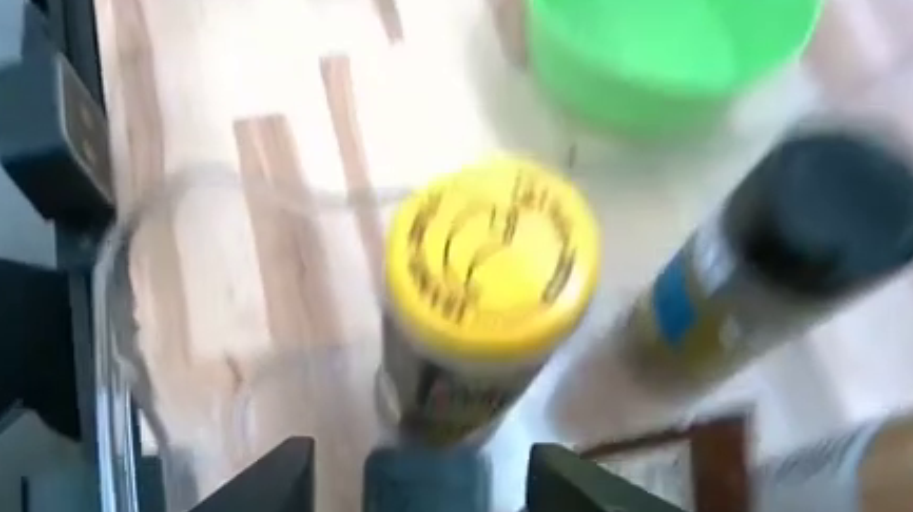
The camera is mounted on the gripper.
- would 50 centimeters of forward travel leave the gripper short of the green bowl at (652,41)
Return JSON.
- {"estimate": false}
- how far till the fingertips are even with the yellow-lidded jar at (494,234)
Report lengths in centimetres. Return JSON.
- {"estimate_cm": 5.7}
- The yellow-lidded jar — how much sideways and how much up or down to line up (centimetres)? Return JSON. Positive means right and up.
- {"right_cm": 1.9, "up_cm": 2.6}
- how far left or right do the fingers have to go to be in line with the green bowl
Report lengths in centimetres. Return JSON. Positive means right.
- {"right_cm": 12.4}
